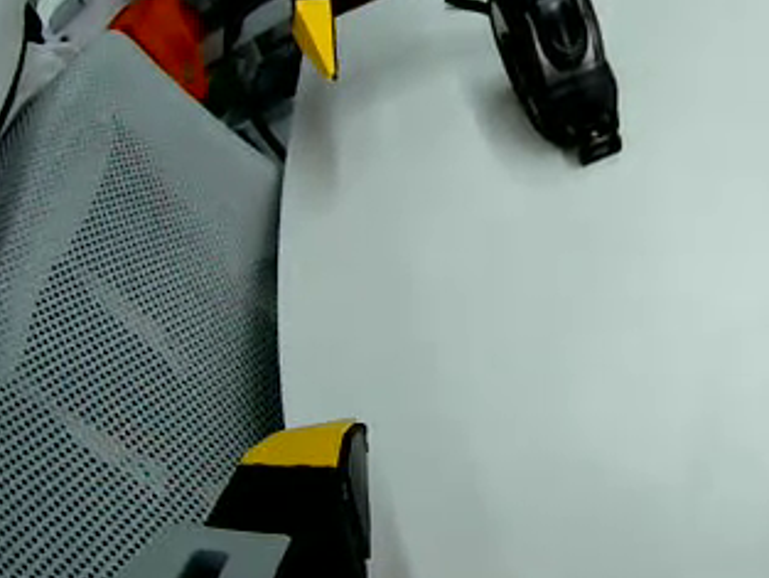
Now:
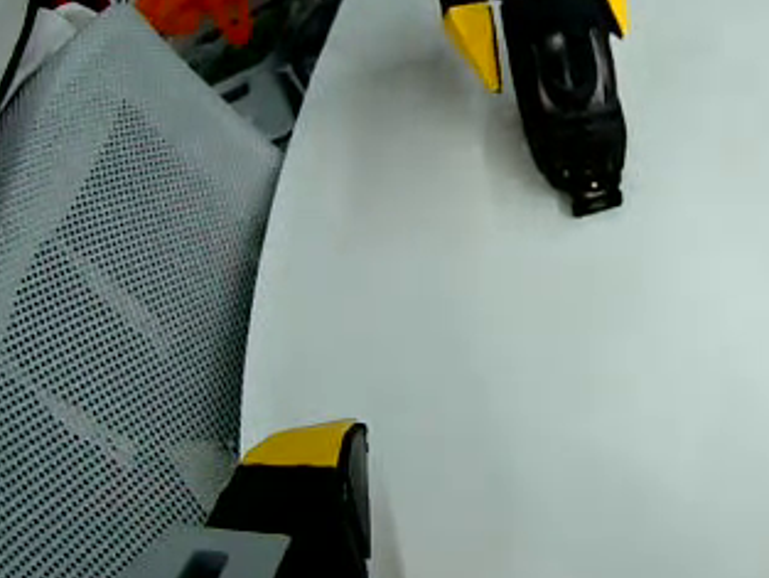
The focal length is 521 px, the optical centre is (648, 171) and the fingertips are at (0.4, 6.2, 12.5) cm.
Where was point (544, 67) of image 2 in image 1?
[541, 32]
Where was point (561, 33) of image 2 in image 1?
out of view
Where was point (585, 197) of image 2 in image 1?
[590, 145]
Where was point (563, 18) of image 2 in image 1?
out of view
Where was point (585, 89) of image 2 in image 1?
[579, 49]
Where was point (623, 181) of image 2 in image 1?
[620, 128]
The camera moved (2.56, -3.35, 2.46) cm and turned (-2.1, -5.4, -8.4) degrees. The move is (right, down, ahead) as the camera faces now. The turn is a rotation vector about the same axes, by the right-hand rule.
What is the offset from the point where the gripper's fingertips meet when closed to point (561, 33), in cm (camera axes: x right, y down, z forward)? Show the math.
Same point in image 1: out of view, so can't triangulate
Depth by eye: about 22.0 cm
Right of the camera: about -3.8 cm
Down from the camera: about -6.1 cm
From the fingertips = (right, down, depth) - fingertips = (-3.8, -6.1, 22.0) - (0.4, 6.2, 12.5) = (-4.2, -12.3, 9.5) cm
Between the fingers? no
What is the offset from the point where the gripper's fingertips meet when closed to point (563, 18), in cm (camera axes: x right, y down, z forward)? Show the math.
Same point in image 1: out of view, so can't triangulate
Depth by eye: about 22.1 cm
Right of the camera: about -3.8 cm
Down from the camera: about -6.8 cm
From the fingertips = (right, down, depth) - fingertips = (-3.8, -6.8, 22.1) - (0.4, 6.2, 12.5) = (-4.2, -13.0, 9.6) cm
Between the fingers? no
